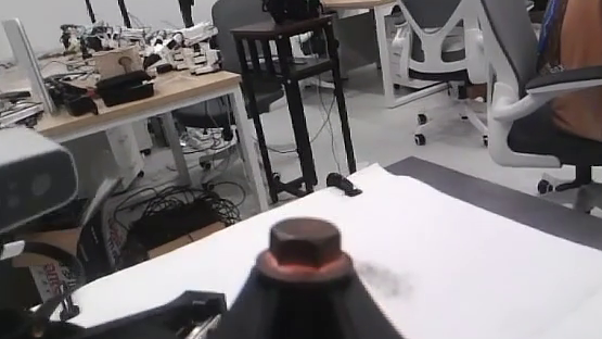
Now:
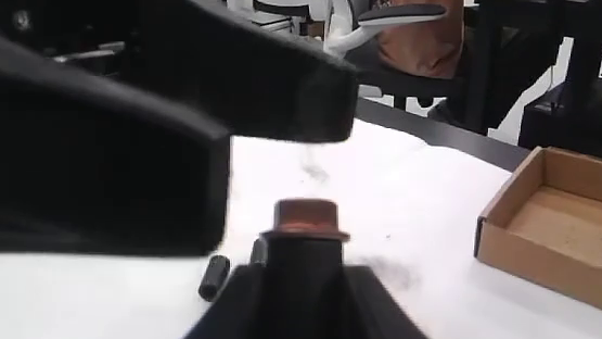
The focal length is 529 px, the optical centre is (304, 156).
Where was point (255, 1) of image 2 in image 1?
[410, 70]
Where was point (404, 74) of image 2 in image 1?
[586, 141]
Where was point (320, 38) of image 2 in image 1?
[482, 99]
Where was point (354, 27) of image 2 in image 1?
[521, 95]
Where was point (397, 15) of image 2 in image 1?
[573, 80]
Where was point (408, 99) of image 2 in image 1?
[594, 168]
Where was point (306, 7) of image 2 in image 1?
[464, 71]
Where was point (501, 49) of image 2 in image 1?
out of view
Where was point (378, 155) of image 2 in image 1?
[570, 284]
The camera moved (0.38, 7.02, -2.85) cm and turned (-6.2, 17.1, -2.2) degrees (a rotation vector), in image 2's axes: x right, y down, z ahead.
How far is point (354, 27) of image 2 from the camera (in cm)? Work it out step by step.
In image 1: (521, 95)
Lens distortion: small
With the camera's turn undone = (521, 95) rotated by (6.2, -17.1, 2.2) degrees = (357, 47)
Parallax in y = 47 - 27 = 20 px
Pixels from centre = 47 - 156 = -109 px
Depth = (focal length * move down - pixels from centre * move ahead) / parallax = (529 * 7.02 - (-109) * (-2.85)) / 20 = (3713.58 - 310.65) / 20 = 3402.93 / 20 = 170.1 cm
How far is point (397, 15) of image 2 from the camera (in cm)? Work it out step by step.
In image 1: (573, 80)
Lens distortion: small
With the camera's turn undone = (573, 80) rotated by (6.2, -17.1, 2.2) degrees = (402, 37)
Parallax in y = 37 - 15 = 22 px
Pixels from centre = 37 - 156 = -119 px
Depth = (focal length * move down - pixels from centre * move ahead) / parallax = (529 * 7.02 - (-119) * (-2.85)) / 22 = (3713.58 - 339.15) / 22 = 3374.43 / 22 = 153.4 cm
